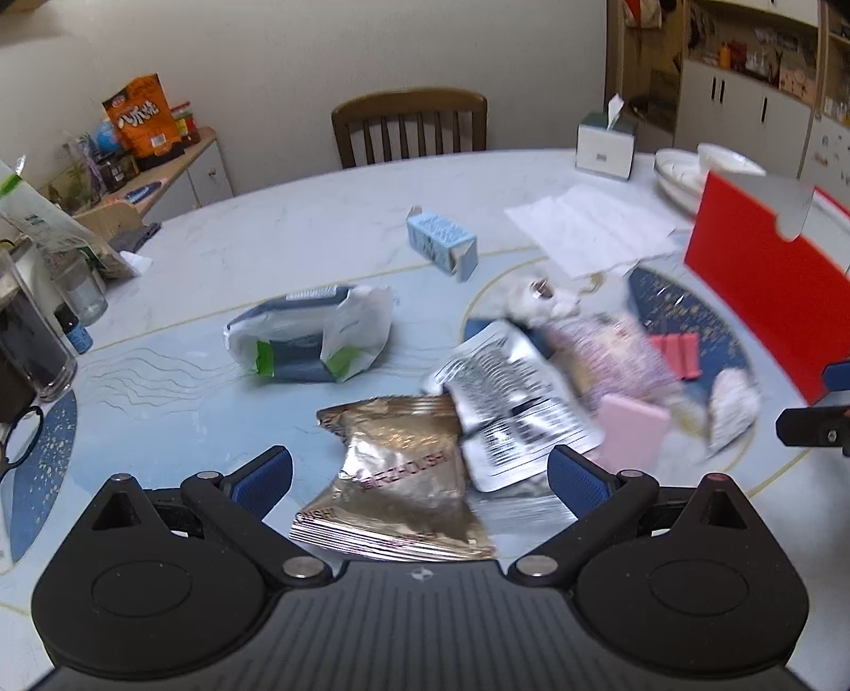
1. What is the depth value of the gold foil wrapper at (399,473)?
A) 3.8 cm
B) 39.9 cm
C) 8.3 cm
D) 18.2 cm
D) 18.2 cm
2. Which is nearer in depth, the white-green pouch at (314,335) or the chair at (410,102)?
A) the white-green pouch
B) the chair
A) the white-green pouch
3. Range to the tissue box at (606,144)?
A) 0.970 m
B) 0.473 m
B) 0.473 m
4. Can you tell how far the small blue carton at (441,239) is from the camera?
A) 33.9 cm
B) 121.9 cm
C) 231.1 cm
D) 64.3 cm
A) 33.9 cm
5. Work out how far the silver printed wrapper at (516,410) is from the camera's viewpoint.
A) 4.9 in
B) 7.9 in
B) 7.9 in
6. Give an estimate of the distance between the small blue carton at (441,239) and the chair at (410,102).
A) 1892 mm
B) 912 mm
B) 912 mm
